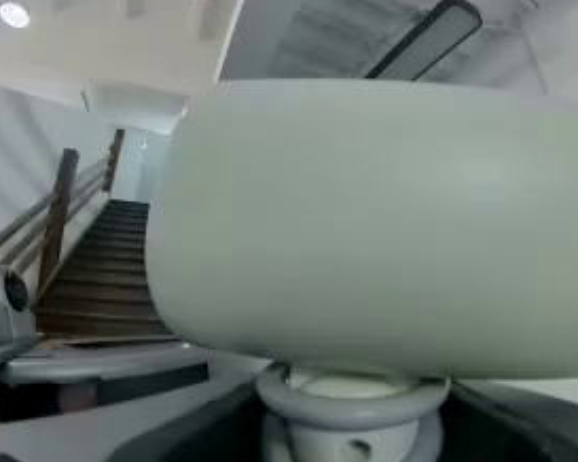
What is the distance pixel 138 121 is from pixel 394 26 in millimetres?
6310

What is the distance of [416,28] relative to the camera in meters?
1.133

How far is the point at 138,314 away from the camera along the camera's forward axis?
2.976 m

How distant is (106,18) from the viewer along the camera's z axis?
536.2 centimetres

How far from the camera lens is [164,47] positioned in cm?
578.8

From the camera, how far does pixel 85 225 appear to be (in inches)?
153.11

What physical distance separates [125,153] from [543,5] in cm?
666.8

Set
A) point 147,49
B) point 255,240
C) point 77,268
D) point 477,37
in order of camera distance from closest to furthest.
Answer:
point 255,240
point 477,37
point 77,268
point 147,49

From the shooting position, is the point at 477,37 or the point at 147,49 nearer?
the point at 477,37

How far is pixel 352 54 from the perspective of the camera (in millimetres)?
1730

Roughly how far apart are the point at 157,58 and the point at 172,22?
2.454 feet

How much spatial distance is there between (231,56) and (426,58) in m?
0.972

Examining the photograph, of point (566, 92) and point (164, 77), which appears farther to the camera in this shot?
point (164, 77)

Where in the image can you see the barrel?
(413,234)

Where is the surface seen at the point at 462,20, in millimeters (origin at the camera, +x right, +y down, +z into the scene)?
(657, -854, 996)

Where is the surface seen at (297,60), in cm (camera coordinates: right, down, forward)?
(1.9, -104.2, 182.7)

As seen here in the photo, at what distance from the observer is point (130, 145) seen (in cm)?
618.3

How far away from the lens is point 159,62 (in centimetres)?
583.9
